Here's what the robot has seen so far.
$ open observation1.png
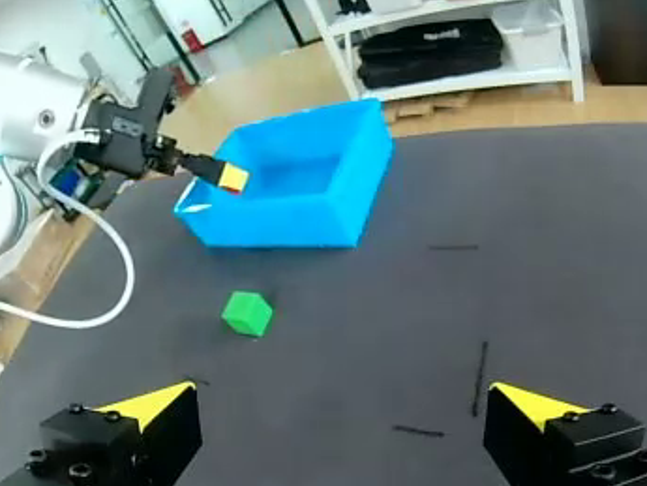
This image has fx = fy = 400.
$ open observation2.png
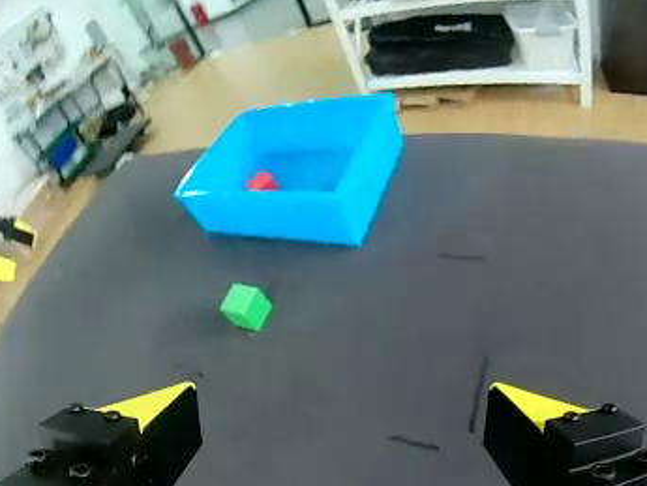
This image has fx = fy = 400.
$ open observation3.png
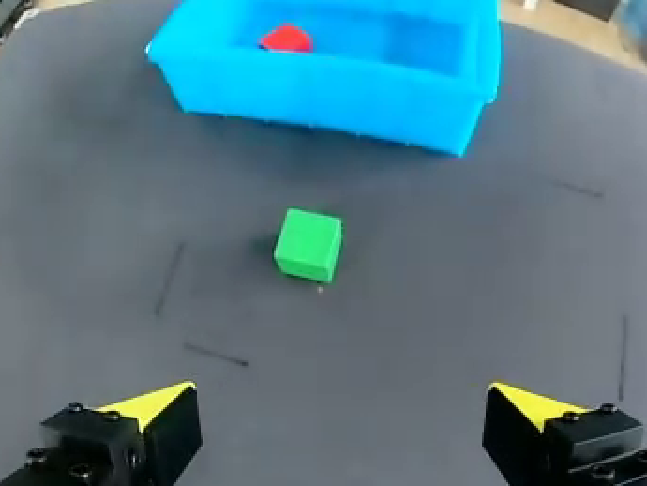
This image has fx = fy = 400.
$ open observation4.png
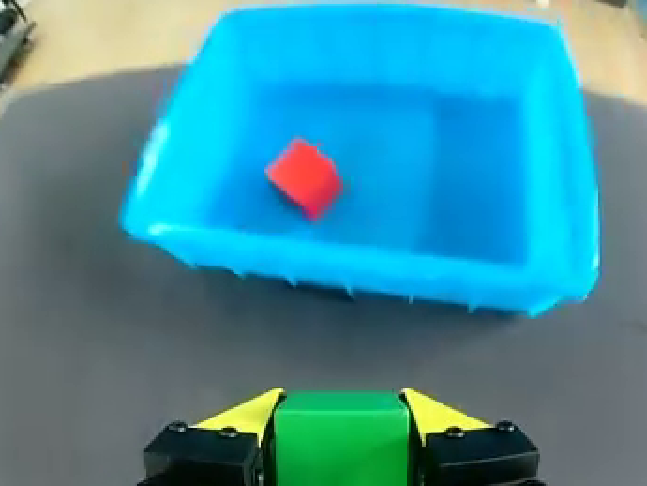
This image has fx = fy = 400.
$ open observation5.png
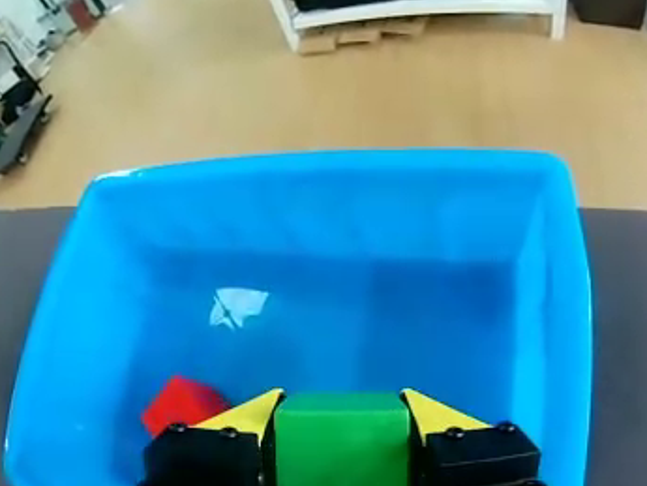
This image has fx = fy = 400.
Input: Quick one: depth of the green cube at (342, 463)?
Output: In this image, the depth of the green cube at (342, 463) is roughly 0.086 m.
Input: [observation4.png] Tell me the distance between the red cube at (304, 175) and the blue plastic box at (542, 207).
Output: The direct distance between the red cube at (304, 175) and the blue plastic box at (542, 207) works out to 0.135 m.
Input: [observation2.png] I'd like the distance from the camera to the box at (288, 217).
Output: Measured from the camera, the box at (288, 217) is 0.385 m away.
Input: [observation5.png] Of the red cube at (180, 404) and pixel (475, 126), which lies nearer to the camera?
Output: In the comparison between the red cube at (180, 404) and pixel (475, 126), the closer to the camera is the red cube at (180, 404).
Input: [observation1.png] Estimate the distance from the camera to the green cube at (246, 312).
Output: The camera sees the green cube at (246, 312) at a depth of 0.356 m.
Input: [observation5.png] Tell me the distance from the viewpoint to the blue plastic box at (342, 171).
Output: Relative to the camera, the blue plastic box at (342, 171) sits at a depth of 0.141 m.
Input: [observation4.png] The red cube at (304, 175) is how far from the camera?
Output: From where the picture was taken, the red cube at (304, 175) is about 0.220 m away.
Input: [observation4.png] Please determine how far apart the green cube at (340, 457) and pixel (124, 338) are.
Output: The green cube at (340, 457) and pixel (124, 338) are 0.207 m apart.
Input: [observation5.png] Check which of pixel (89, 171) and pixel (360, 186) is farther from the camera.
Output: Of pixel (89, 171) and pixel (360, 186), the more remote from the camera is pixel (89, 171).
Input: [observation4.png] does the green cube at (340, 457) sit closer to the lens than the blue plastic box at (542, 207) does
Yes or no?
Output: Yes
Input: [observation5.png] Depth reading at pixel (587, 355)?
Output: The estimated depth of pixel (587, 355) from the camera is 0.087 m.
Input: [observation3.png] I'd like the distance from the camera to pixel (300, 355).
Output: The camera's distance to pixel (300, 355) comes out to 0.220 m.
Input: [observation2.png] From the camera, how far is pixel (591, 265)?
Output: From the lens, pixel (591, 265) is about 0.274 m away.
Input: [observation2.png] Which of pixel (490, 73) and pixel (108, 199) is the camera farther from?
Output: Out of pixel (490, 73) and pixel (108, 199), the one further from the camera is pixel (490, 73).
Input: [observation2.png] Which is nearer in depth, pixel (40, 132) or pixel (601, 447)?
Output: Weighing pixel (40, 132) against pixel (601, 447) for camera distance, the nearer is pixel (601, 447).
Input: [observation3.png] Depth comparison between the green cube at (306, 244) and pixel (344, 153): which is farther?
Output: Comparing pixel (344, 153) and the green cube at (306, 244), the more distant object is pixel (344, 153).
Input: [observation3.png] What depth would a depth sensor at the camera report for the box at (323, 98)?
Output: The camera sees the box at (323, 98) at a depth of 0.241 m.
